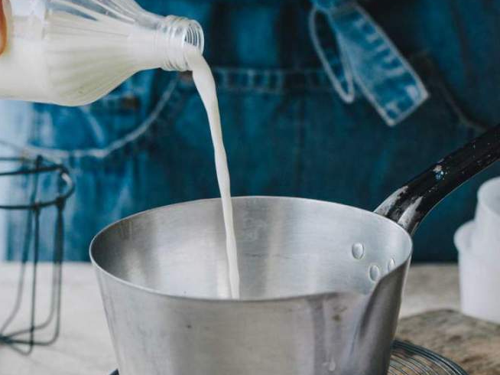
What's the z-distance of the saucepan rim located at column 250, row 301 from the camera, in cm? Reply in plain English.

I'd say 79.5 centimeters.

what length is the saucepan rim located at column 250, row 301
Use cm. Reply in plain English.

Probably 15.6 centimeters.

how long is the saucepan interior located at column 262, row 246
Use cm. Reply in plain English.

Maybe 18.6 centimeters.

